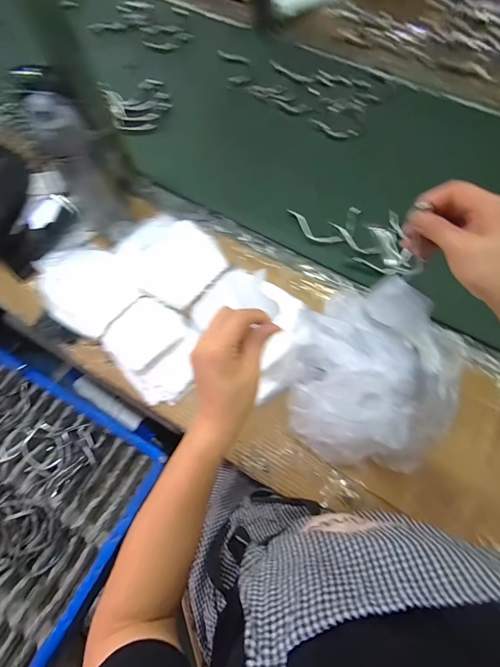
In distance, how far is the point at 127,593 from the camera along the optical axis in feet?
0.961

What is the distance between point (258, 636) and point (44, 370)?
3.095 feet

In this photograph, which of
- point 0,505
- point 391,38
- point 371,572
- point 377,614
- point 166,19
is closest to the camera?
point 377,614

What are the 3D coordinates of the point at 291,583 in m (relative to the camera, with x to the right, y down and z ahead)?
(0.032, 0.188, 0.252)

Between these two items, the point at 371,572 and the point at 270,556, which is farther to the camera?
the point at 270,556

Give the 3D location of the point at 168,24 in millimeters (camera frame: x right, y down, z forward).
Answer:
(-194, -737, 798)

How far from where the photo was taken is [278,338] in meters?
0.508

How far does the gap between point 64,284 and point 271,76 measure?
24.81 inches

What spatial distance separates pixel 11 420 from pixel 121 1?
101.8cm

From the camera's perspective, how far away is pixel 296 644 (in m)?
0.206

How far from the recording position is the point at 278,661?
0.656 feet

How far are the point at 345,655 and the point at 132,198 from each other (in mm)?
628

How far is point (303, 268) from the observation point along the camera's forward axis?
1.837 ft

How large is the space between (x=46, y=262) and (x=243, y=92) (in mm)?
543

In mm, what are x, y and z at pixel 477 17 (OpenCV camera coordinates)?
(519, -721, 763)

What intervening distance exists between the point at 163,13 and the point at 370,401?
1019 millimetres

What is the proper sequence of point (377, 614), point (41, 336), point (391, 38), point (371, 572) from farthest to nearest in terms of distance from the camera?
point (391, 38)
point (41, 336)
point (371, 572)
point (377, 614)

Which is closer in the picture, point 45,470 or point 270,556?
point 270,556

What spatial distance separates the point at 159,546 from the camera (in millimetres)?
307

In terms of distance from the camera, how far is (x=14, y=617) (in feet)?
1.960

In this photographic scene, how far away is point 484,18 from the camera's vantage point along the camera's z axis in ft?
2.467

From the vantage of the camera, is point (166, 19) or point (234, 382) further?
point (166, 19)

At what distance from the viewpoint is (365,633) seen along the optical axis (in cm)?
20.1
